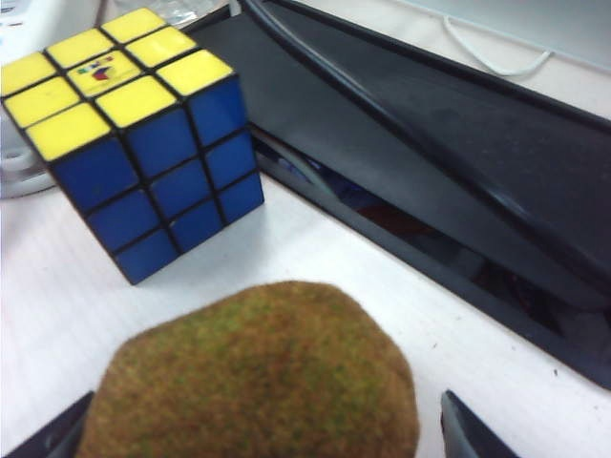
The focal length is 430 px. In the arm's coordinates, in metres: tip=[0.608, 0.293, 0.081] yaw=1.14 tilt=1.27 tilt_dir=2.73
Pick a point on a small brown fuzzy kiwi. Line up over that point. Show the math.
Small brown fuzzy kiwi: at (254, 376)
Spot straight below the gripper: (270, 396)
Offset right in the picture ≈ 0.000 m
Offset up in the picture ≈ -0.003 m
Picture right, in the arm's axes = (cos(yaw), sin(yaw)) = (cos(1.14), sin(1.14)) = (0.418, 0.909)
Picture up, in the arm's axes = (-sin(yaw), cos(yaw)) = (-0.909, 0.418)
Move = offset right × picture right + offset up × picture up = 0.000 × (0.418, 0.909) + (-0.003) × (-0.909, 0.418) = (0.003, -0.001) m
Target = tip + move = (0.608, 0.293) + (0.003, -0.001) = (0.611, 0.292) m
Distance to move = √(0.003² + (-0.001)²) = 0.003 m
Lined up to begin with (within 0.02 m)? 0.003 < 0.02, so yes
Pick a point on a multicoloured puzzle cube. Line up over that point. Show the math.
Multicoloured puzzle cube: at (139, 139)
Spot straight below the gripper: (270, 396)
Offset right in the picture ≈ -0.037 m
Offset up in the picture ≈ 0.058 m
Picture right, in the arm's axes = (cos(yaw), sin(yaw)) = (cos(1.14), sin(1.14)) = (0.418, 0.909)
Picture up, in the arm's axes = (-sin(yaw), cos(yaw)) = (-0.909, 0.418)
Move = offset right × picture right + offset up × picture up = -0.037 × (0.418, 0.909) + 0.058 × (-0.909, 0.418) = (-0.068, -0.009) m
Target = tip + move = (0.608, 0.293) + (-0.068, -0.009) = (0.540, 0.284) m
Distance to move = √((-0.068)² + (-0.009)²) = 0.069 m
Lined up to begin with (within 0.02 m)? 0.069 ≥ 0.02, so no
